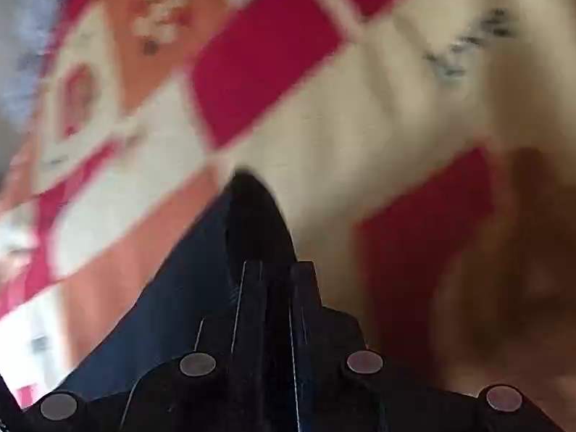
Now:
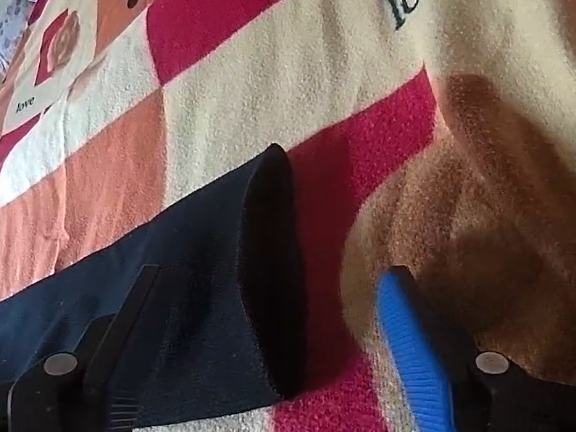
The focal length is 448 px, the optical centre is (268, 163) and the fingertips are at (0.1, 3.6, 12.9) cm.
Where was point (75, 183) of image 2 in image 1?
[140, 259]
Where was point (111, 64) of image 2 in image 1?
[155, 130]
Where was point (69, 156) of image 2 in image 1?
[128, 229]
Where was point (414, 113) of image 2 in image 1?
[477, 183]
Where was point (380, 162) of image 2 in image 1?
[452, 229]
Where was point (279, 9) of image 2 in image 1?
[327, 74]
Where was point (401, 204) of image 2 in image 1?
[478, 273]
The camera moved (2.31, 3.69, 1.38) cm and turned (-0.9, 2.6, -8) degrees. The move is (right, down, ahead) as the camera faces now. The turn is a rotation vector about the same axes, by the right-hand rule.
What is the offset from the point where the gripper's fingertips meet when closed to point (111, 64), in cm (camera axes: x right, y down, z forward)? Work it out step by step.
Same point in image 1: (155, 130)
Lens distortion: too large to triangulate
Depth: about 33.5 cm
Right of the camera: about -12.4 cm
Down from the camera: about -7.8 cm
From the fingertips = (right, down, depth) - fingertips = (-12.4, -7.8, 33.5) - (0.1, 3.6, 12.9) = (-12.5, -11.4, 20.6) cm
Between the fingers? no
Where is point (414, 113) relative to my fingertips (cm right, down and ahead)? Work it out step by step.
Same point in image 1: (477, 183)
Lens distortion: significant, but it mostly cancels in the depth
Without the rotation = (477, 183) rotated by (0.9, -2.6, 8) degrees = (448, 203)
Parallax in y = 203 - 113 = 90 px
Pixels from centre = 203 - 163 = 40 px
Depth = (focal length * move down - pixels from centre * move ahead) / parallax = (448 * 3.69 - 40 * 1.38) / 90 = (1653.12 - 55.2) / 90 = 1597.92 / 90 = 17.8 cm
Right of the camera: about 6.0 cm
Down from the camera: about -2.1 cm
From the fingertips = (right, down, depth) - fingertips = (6.0, -2.1, 17.8) - (0.1, 3.6, 12.9) = (5.9, -5.7, 4.9) cm
Between the fingers? no
